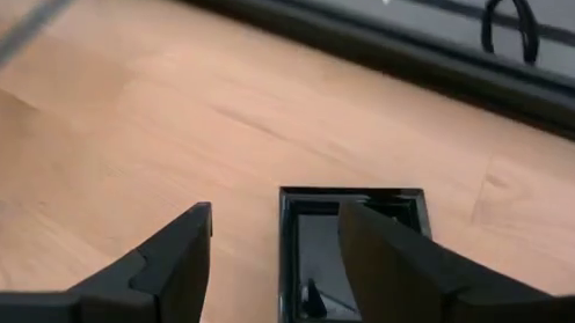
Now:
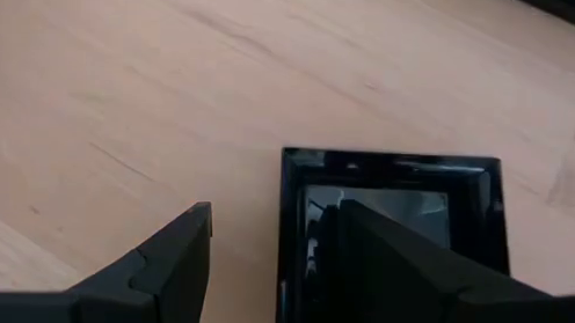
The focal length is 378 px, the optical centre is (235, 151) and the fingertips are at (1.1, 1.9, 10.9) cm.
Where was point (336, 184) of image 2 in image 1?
[319, 214]
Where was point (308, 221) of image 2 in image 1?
[300, 241]
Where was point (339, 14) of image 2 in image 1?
[316, 107]
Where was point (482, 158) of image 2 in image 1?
[412, 189]
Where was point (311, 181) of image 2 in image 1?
[301, 212]
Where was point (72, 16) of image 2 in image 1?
[144, 115]
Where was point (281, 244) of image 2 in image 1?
[281, 256]
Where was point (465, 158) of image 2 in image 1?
[401, 189]
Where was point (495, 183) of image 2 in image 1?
[426, 206]
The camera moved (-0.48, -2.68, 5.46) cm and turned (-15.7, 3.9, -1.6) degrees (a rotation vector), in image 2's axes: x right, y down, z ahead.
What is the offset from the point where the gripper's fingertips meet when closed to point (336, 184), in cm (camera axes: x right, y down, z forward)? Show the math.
In image 1: (319, 214)
Lens distortion: small
Without the rotation = (319, 214) rotated by (15.7, -3.9, 1.6) degrees = (291, 111)
Parallax in y = 111 − 184 = -73 px
Pixels from centre = 111 − 151 = -40 px
Depth = (focal length × move down − pixels from centre × move ahead) / parallax = (378 × (-2.68) − (-40) × 5.46) / (-73) = (-1013.04 − (-218.4)) / (-73) = -794.64 / (-73) = 10.9 cm
Right of the camera = (x − centre x) × depth / focal length = (336 − 235) × 10.9 / 378 = 2.9 cm
Down from the camera = (y − centre y) × depth / focal length = (184 − 151) × 10.9 / 378 = 1.0 cm
From the fingertips = (right, down, depth) − fingertips = (2.9, 1.0, 10.9) − (1.1, 1.9, 10.9) = (1.8, -0.9, 0.0) cm
Between the fingers? yes
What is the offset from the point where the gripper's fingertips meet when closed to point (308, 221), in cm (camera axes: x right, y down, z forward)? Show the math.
In image 1: (300, 241)
Lens distortion: small
Without the rotation = (300, 241) rotated by (15.7, -3.9, 1.6) degrees = (271, 137)
Parallax in y = 137 − 221 = -84 px
Pixels from centre = 137 − 151 = -14 px
Depth = (focal length × move down − pixels from centre × move ahead) / parallax = (378 × (-2.68) − (-14) × 5.46) / (-84) = (-1013.04 − (-76.44)) / (-84) = -936.6 / (-84) = 11.2 cm
Right of the camera = (x − centre x) × depth / focal length = (308 − 235) × 11.2 / 378 = 2.2 cm
Down from the camera = (y − centre y) × depth / focal length = (221 − 151) × 11.2 / 378 = 2.1 cm
From the fingertips = (right, down, depth) − fingertips = (2.2, 2.1, 11.2) − (1.1, 1.9, 10.9) = (1.1, 0.2, 0.3) cm
Between the fingers? yes
